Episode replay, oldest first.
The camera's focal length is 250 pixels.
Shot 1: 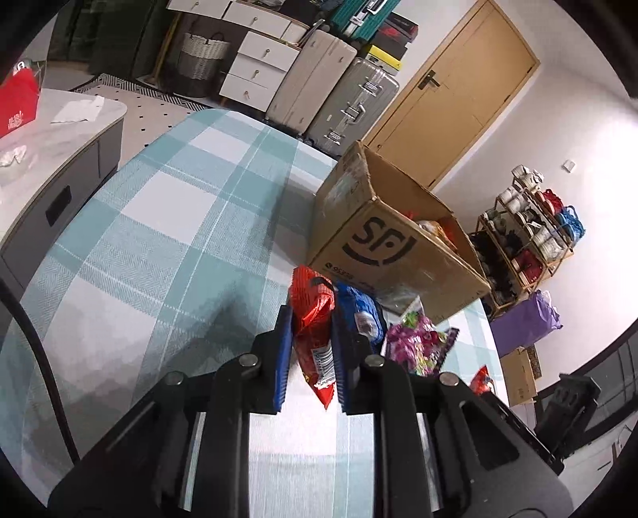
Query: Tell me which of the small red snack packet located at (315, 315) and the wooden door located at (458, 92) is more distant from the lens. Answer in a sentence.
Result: The wooden door lies farther out.
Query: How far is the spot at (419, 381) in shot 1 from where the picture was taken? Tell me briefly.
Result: Close to 7.0 centimetres.
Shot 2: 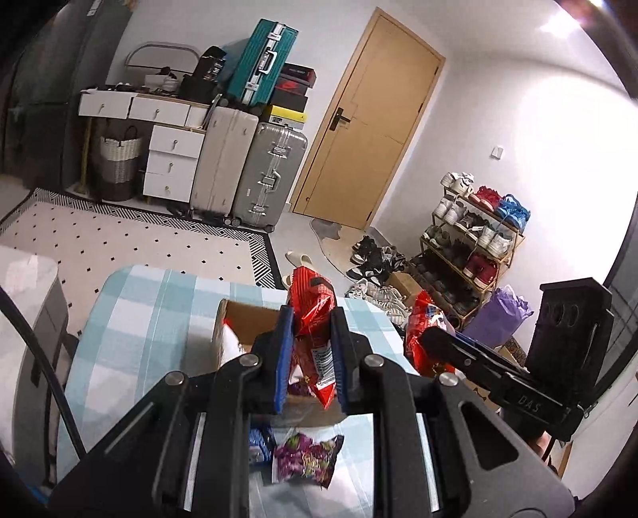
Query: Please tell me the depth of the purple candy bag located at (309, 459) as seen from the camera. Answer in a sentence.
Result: It's about 24.4 centimetres away.
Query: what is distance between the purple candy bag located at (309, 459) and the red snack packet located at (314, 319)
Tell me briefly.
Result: Approximately 28.4 centimetres.
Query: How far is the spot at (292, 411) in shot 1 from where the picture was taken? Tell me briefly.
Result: Maybe 14.7 centimetres.
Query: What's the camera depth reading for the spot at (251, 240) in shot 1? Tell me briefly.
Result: Around 23.0 centimetres.
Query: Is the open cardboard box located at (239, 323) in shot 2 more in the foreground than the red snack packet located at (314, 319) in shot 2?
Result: no
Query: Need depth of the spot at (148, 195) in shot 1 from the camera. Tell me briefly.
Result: 19.1 centimetres or so.
